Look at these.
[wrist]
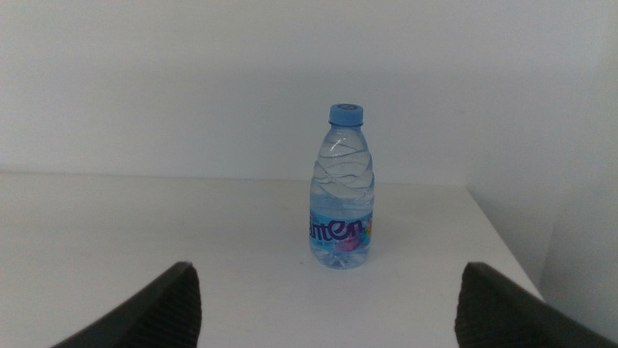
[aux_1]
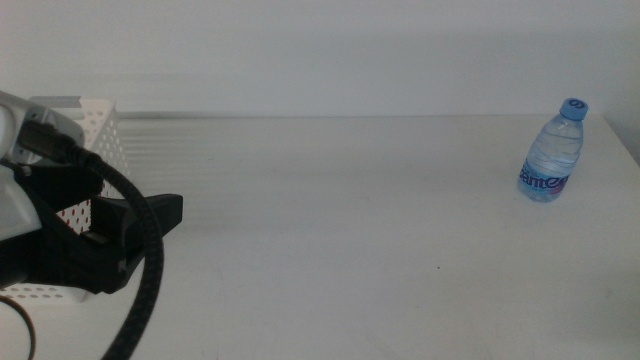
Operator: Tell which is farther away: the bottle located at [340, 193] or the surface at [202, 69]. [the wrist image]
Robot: surface at [202, 69]
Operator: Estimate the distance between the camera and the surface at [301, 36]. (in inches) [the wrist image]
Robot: 23.6
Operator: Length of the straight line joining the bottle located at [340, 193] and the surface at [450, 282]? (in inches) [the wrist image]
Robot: 5.7
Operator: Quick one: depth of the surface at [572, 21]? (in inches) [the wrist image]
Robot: 22.8
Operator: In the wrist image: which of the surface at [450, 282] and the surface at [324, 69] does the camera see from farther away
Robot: surface at [324, 69]
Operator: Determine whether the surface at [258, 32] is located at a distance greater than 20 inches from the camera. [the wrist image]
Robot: Yes.
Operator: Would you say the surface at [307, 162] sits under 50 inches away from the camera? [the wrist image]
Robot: Yes.
